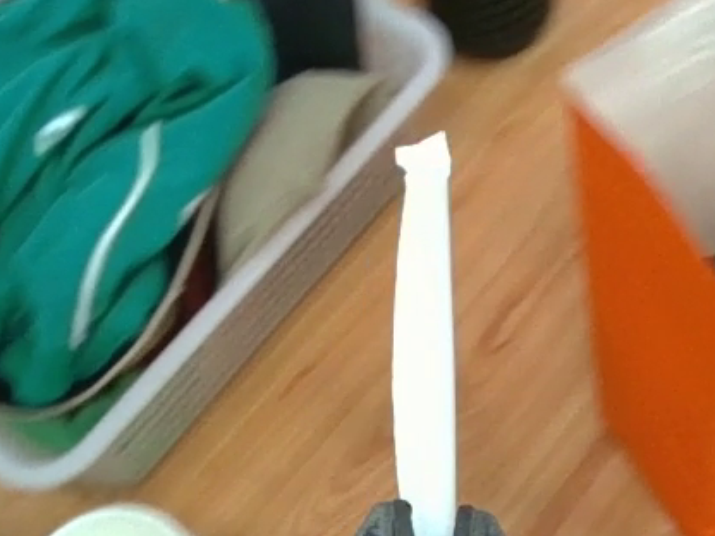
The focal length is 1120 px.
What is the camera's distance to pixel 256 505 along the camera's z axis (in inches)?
24.97

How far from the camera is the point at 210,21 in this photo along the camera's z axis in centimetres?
58.8

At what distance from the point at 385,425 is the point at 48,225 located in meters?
0.215

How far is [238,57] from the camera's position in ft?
1.906

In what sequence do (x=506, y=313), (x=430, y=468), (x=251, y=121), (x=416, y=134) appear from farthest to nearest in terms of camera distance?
(x=416, y=134)
(x=506, y=313)
(x=251, y=121)
(x=430, y=468)

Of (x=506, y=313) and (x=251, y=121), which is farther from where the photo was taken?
(x=506, y=313)

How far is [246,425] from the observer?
0.667 metres

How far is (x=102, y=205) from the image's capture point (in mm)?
570

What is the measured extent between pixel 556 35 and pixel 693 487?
39.3 centimetres

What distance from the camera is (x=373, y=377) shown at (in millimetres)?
664

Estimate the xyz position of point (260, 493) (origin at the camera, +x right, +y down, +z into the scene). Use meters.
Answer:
(-0.055, 0.131, 0.638)

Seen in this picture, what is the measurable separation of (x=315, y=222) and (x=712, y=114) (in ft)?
0.752

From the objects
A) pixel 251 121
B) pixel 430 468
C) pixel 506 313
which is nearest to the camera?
pixel 430 468

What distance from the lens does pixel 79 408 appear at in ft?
2.035

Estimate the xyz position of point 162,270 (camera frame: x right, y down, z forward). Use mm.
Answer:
(-99, 3, 586)

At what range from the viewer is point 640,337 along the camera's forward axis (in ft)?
1.484

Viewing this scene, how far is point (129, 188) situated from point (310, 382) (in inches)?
6.68

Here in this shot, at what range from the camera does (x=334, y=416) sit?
2.150 feet

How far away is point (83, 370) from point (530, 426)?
0.799 feet

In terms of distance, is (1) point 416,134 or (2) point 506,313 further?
(1) point 416,134

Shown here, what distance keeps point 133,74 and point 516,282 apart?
0.826 ft

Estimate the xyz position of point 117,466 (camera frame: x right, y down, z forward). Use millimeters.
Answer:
(-131, 110, 616)
